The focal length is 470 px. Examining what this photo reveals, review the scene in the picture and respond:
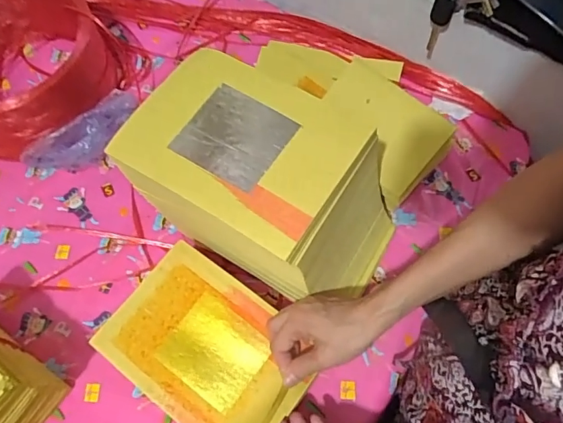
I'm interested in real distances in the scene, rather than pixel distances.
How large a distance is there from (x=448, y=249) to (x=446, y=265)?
15 mm

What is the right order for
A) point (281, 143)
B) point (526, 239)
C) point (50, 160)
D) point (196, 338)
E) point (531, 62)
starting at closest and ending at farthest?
1. point (526, 239)
2. point (281, 143)
3. point (196, 338)
4. point (531, 62)
5. point (50, 160)

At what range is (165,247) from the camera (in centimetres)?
65.6

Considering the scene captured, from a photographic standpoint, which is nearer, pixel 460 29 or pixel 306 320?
pixel 306 320

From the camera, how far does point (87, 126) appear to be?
27.22 inches

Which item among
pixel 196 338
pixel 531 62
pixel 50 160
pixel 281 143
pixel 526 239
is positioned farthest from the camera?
pixel 50 160

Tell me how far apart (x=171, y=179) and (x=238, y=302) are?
7.02 inches

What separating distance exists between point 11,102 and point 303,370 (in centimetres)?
53.1

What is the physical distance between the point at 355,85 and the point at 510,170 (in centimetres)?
25.9

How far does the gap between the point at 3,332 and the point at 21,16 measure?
499 mm

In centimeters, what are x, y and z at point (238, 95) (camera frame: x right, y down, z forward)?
(-4.4, -11.9, 48.1)

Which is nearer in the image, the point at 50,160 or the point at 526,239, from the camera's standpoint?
the point at 526,239

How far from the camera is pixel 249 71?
498 mm

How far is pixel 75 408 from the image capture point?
0.568 m

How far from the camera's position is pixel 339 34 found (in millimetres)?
791

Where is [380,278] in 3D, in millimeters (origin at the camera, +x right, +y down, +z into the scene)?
(132, 90, 627)

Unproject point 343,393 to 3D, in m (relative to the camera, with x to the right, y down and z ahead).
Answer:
(0.076, 0.221, 0.568)

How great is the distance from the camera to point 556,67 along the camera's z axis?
0.602 meters

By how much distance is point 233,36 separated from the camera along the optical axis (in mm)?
817

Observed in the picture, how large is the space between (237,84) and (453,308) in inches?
12.27

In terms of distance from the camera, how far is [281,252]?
41.3 cm

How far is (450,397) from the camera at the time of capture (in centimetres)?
40.3
